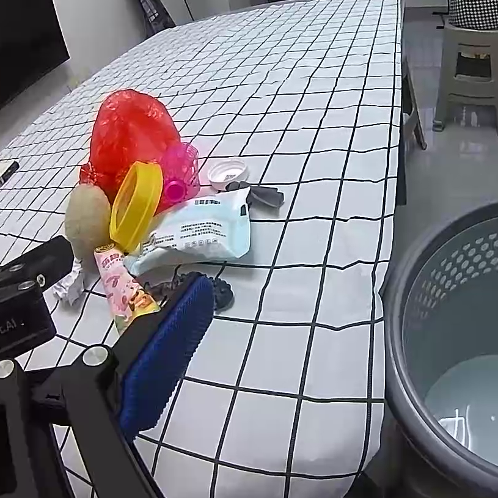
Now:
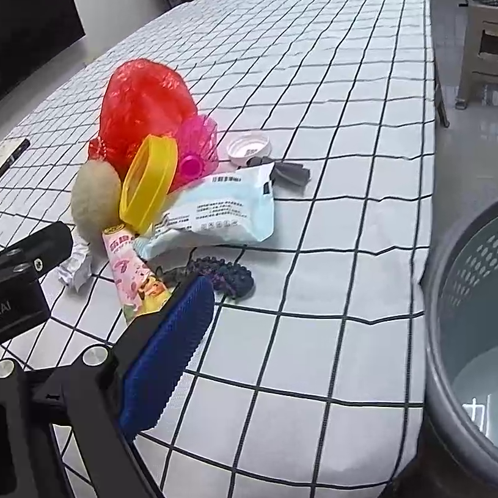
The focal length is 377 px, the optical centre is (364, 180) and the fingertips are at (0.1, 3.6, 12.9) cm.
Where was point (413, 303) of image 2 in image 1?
[374, 311]
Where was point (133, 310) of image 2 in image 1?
[125, 320]
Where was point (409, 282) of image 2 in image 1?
[371, 292]
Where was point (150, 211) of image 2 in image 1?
[137, 231]
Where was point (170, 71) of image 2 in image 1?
[154, 101]
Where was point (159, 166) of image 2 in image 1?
[146, 191]
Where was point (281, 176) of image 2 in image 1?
[257, 200]
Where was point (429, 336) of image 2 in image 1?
[391, 340]
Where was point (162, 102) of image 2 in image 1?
[147, 131]
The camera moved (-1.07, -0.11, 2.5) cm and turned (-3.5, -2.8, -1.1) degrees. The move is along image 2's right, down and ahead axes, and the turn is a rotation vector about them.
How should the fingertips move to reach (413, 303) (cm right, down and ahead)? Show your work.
Same point in image 1: (374, 311)
Lens distortion: too large to triangulate
Estimated depth ~ 18.7 cm
Right of the camera ~ 2.5 cm
Down from the camera ~ 6.4 cm
Offset = (right, down, depth) - fingertips = (2.5, 6.4, 18.7) - (0.1, 3.6, 12.9) = (2.4, 2.8, 5.8) cm
Between the fingers? no
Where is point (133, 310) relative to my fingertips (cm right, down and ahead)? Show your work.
Same point in image 1: (125, 320)
Lens distortion: too large to triangulate
Estimated depth ~ 18.7 cm
Right of the camera ~ -14.0 cm
Down from the camera ~ 7.9 cm
Offset = (right, down, depth) - fingertips = (-14.0, 7.9, 18.7) - (0.1, 3.6, 12.9) = (-14.1, 4.3, 5.8) cm
Between the fingers? no
